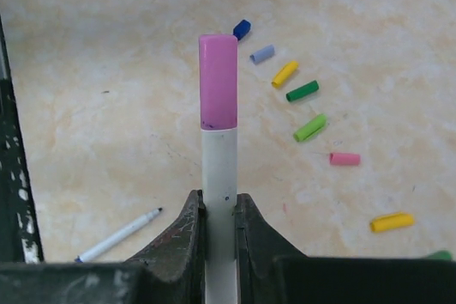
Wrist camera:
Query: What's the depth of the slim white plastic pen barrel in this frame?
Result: Around 118 mm.
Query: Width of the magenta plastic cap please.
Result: Something like 12 mm.
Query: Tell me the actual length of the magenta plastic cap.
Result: Best guess, 30 mm.
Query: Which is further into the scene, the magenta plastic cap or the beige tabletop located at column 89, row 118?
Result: It's the beige tabletop.
